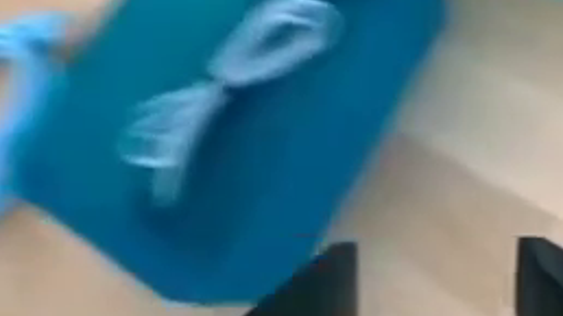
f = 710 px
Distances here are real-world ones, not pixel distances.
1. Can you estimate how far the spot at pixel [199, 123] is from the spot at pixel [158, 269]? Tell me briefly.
approx 8.4 centimetres
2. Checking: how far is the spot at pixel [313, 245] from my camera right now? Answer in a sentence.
It's about 31.0 centimetres away.
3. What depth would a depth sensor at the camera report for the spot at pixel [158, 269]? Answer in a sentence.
It's roughly 28.8 centimetres from the lens.
